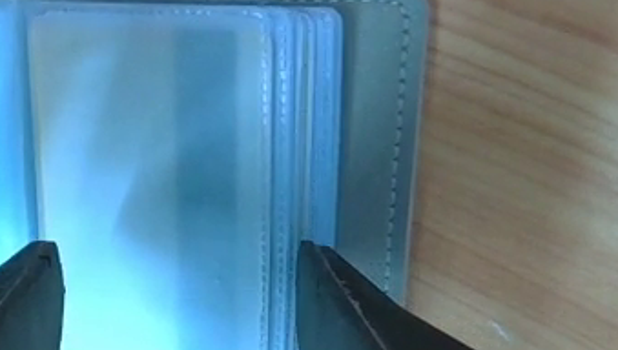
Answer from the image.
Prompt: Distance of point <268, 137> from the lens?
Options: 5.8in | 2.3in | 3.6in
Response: 5.8in

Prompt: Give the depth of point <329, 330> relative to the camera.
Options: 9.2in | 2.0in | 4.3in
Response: 4.3in

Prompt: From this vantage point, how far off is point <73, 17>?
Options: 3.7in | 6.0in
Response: 6.0in

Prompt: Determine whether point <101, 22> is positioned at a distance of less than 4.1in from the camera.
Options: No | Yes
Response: No

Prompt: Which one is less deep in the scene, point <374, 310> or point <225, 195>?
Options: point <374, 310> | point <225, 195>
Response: point <374, 310>

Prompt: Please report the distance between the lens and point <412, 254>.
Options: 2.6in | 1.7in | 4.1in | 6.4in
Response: 6.4in

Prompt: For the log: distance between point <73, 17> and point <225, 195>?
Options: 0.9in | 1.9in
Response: 1.9in

